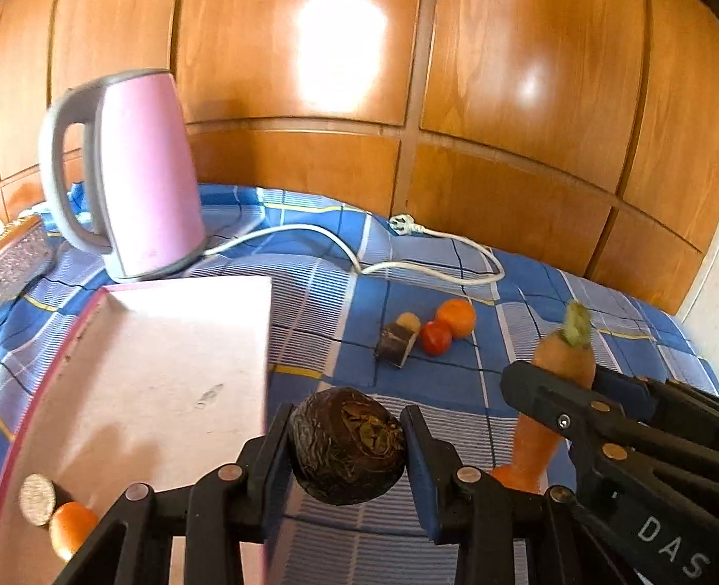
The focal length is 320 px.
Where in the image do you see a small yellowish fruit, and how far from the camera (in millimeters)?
(409, 320), 277 millimeters

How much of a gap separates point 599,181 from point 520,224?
0.588ft

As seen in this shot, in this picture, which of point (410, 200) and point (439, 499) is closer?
point (439, 499)

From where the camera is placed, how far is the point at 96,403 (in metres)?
0.171

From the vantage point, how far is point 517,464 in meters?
0.123

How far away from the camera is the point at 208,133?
42.8 cm

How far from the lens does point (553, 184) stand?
1.394 feet

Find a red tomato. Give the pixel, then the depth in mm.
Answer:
(436, 337), 269 mm

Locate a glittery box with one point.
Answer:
[10, 268]

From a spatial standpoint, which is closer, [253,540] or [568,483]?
[253,540]

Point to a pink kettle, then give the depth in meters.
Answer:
(144, 175), 0.256 meters

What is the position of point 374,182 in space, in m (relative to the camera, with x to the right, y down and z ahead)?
(0.024, -0.168, 0.463)

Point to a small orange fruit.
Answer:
[73, 530]

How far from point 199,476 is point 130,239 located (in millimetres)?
260

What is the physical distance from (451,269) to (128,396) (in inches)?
14.37

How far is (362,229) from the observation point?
0.440 meters

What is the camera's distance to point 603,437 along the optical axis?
6.1 cm

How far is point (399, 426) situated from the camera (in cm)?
10.3

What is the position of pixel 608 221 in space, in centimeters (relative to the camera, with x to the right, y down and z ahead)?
(45.0, -14.4, 43.6)

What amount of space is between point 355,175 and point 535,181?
0.932 ft

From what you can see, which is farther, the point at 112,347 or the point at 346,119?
the point at 346,119

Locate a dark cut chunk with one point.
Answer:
[395, 344]

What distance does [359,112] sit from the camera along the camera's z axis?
0.407m
